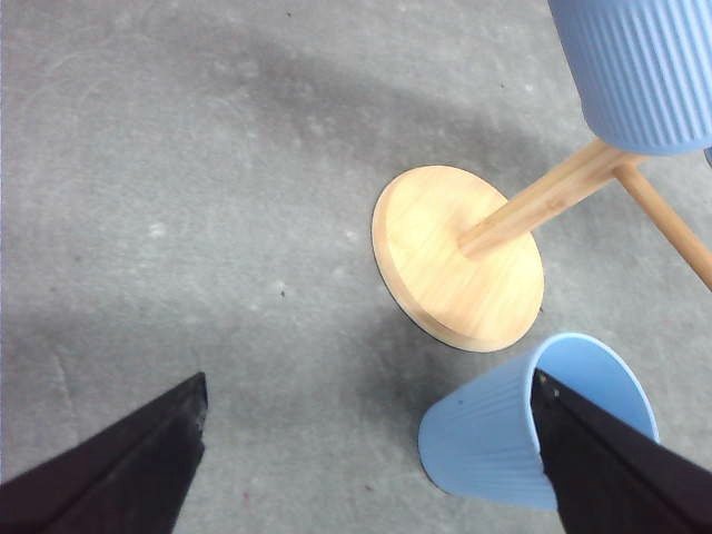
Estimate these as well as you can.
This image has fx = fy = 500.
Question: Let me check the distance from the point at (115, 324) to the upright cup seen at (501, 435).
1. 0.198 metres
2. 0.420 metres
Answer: 1.

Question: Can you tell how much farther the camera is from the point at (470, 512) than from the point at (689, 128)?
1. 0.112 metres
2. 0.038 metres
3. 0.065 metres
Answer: 1.

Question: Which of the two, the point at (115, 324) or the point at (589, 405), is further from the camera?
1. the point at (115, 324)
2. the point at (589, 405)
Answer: 1.

